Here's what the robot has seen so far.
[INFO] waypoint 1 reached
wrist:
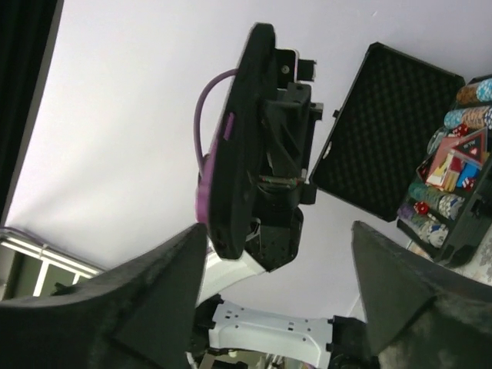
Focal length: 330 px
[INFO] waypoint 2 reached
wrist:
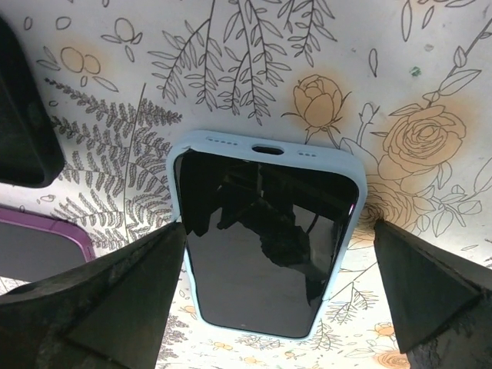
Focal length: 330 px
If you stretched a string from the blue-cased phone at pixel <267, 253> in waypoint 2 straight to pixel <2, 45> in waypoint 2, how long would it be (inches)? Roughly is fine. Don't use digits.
Five inches.
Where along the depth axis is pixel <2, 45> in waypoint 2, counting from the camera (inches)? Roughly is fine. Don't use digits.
Four inches.
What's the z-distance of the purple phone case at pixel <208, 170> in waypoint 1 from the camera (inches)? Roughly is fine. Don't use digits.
Seven inches.
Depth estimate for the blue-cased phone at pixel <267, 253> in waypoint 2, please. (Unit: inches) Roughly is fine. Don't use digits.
Six inches.
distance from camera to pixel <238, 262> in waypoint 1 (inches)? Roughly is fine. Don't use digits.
Seventeen inches.
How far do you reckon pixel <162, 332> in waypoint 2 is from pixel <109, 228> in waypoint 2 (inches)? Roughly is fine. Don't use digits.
Three inches.
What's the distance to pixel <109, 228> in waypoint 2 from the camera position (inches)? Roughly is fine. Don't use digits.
Seven inches.
